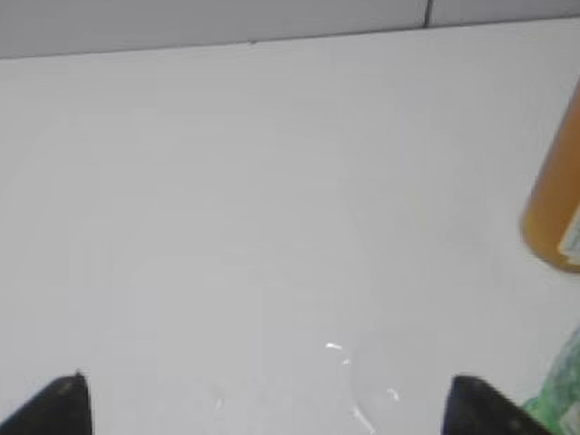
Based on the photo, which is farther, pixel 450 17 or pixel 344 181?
pixel 450 17

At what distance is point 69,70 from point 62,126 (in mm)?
55

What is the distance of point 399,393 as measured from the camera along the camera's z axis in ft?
1.137

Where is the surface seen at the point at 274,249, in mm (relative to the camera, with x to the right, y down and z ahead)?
(-9, 19, 400)

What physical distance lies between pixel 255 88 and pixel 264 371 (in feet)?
0.688

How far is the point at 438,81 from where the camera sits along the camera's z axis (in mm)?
475

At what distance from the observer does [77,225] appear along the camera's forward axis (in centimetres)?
41.5

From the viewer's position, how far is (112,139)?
45.5cm

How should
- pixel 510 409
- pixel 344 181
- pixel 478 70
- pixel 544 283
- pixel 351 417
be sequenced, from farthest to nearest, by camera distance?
1. pixel 478 70
2. pixel 344 181
3. pixel 544 283
4. pixel 351 417
5. pixel 510 409

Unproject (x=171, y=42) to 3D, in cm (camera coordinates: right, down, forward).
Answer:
(-8.6, -12.6, 49.7)

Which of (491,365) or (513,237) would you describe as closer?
(491,365)

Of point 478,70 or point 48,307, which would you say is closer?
point 48,307

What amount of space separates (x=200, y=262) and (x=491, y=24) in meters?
0.277

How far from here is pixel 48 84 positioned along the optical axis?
0.489m

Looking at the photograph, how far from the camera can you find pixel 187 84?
1.587 ft

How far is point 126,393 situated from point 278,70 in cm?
25.0

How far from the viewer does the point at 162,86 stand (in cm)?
48.4

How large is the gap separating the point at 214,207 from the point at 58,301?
10.7cm

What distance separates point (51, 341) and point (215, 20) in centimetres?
24.9

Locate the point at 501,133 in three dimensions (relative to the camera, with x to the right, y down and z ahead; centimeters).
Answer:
(13.3, -5.3, 44.6)

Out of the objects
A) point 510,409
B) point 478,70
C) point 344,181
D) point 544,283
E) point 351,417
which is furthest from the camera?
point 478,70

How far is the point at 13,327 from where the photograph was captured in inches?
14.76

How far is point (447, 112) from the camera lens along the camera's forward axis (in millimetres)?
458
